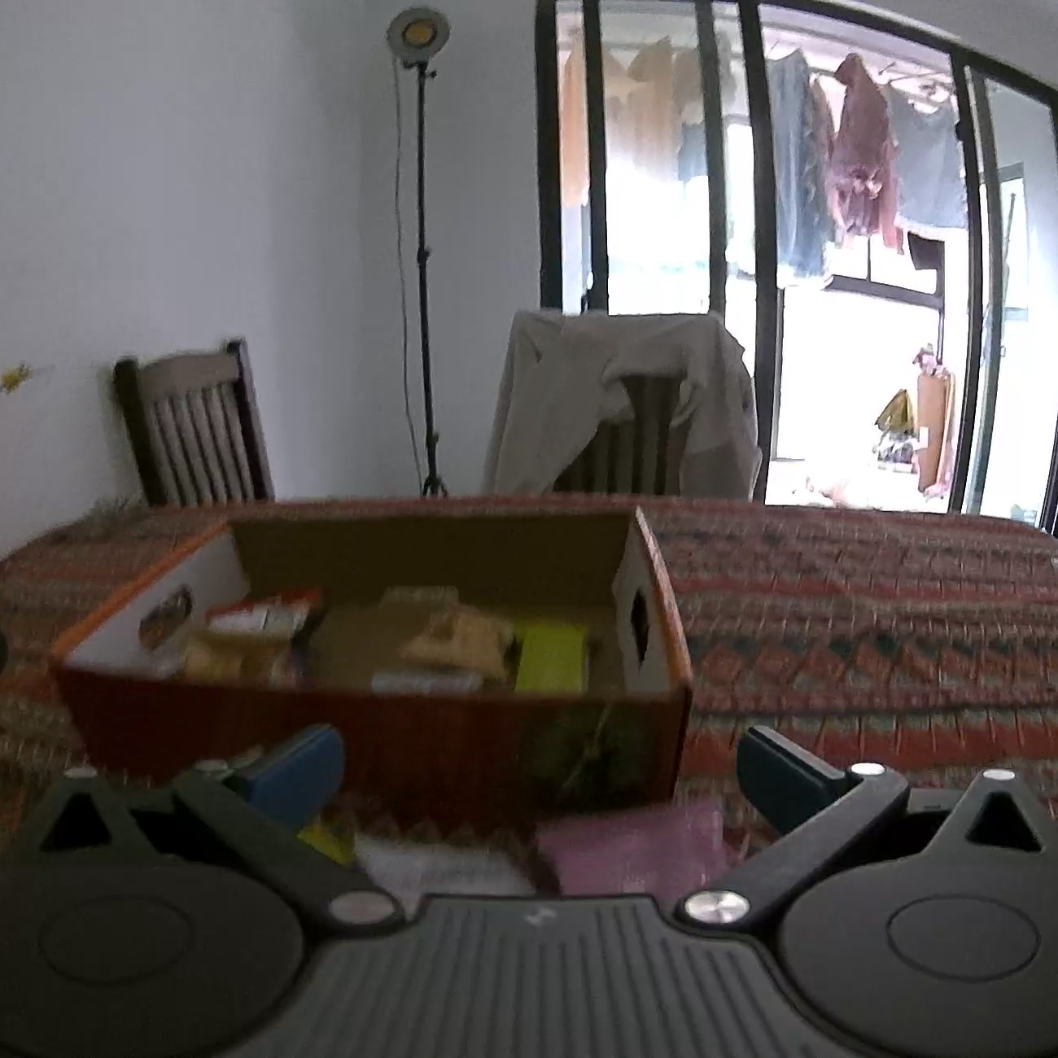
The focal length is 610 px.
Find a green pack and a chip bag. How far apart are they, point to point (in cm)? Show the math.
Green pack: pixel (553, 656), depth ≈ 34.4 cm
Chip bag: pixel (460, 636), depth ≈ 35.4 cm
Difference in the image plane ≈ 5.6 cm
Depth difference = 35.4 - 34.4 = 1.0 cm
Straight-line distance = √(difference in the image plane² + depth difference²) = √(5.6² + 1.0²) = 5.7 cm
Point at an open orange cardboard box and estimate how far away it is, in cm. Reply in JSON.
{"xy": [370, 733], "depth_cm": 23.9}
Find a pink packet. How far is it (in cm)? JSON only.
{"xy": [627, 847], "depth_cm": 21.6}
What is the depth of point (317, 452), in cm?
157.7
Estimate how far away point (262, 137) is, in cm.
102.8
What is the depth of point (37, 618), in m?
0.435
